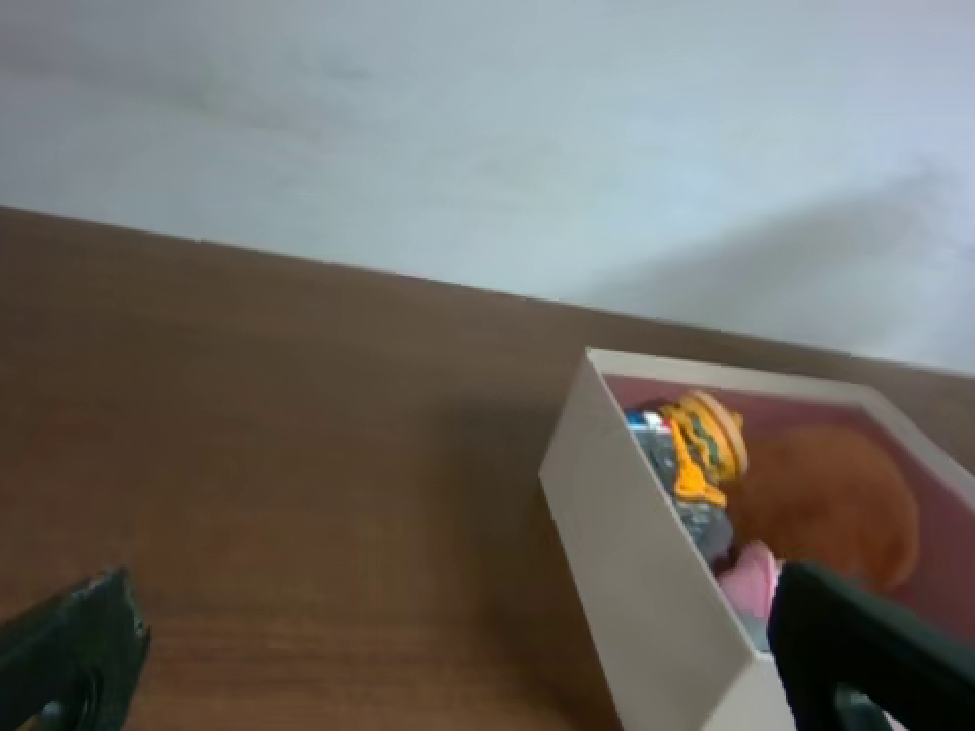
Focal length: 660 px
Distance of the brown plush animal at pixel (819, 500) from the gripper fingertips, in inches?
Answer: About 11.9 in
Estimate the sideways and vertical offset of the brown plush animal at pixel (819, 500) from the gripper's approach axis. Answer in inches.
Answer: Right by 7.2 in and down by 5.3 in
